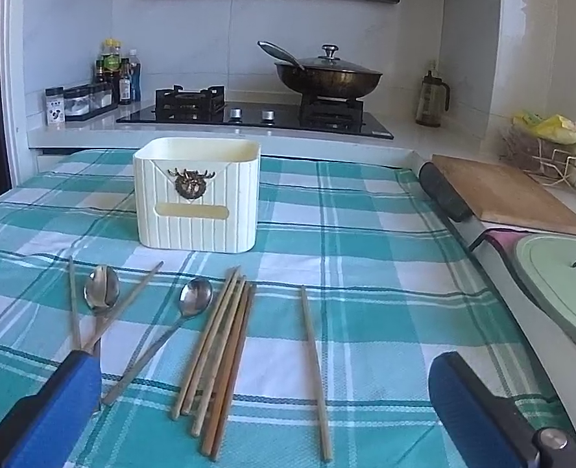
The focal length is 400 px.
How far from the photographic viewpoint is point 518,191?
0.624 m

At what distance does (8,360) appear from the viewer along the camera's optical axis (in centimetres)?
29.5

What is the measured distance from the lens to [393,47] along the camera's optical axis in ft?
4.310

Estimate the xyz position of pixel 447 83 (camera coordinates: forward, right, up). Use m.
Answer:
(1.237, 0.558, 0.517)

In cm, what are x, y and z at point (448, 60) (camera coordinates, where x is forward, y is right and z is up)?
(122.4, 57.0, 60.4)

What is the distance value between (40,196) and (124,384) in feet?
1.718

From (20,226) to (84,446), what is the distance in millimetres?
444

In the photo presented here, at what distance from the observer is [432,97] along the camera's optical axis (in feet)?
4.129

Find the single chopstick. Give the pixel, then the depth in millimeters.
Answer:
(315, 367), 342 millimeters

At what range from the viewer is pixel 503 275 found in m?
0.425

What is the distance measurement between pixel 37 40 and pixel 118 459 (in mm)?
1122

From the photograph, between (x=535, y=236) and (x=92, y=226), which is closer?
(x=535, y=236)

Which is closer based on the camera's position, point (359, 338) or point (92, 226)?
point (359, 338)

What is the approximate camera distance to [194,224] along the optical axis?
0.501 meters

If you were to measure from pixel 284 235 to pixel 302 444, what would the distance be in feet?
1.146

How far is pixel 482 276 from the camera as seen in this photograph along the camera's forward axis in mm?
487

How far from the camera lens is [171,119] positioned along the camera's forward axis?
104.0 cm

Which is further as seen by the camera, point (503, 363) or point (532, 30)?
point (532, 30)
